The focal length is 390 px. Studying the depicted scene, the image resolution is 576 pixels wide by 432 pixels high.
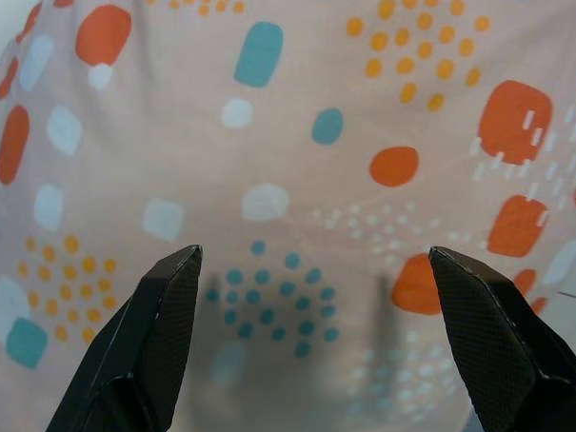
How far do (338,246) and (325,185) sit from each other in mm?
30

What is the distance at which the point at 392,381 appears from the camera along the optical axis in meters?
0.20

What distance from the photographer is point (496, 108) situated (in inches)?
6.87

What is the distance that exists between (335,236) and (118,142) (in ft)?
0.36

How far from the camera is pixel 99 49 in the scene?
0.585ft

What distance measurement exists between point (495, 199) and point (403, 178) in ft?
0.16

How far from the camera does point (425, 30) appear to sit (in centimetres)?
16.7

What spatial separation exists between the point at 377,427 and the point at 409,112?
6.51 inches

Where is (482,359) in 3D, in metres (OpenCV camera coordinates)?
(0.043, 0.032, 0.086)

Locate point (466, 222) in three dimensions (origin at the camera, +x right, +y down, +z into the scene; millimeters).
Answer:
(85, 3, 182)

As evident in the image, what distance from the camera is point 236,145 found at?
0.17m

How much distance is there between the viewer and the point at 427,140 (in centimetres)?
17.4

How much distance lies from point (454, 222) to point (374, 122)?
0.201ft

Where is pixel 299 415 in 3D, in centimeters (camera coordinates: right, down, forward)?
(0.6, 10.4, 20.1)

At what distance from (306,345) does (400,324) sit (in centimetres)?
4.9

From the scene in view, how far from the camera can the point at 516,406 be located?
2.84 inches

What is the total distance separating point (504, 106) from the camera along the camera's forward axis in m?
0.17

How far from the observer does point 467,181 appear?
0.588 feet
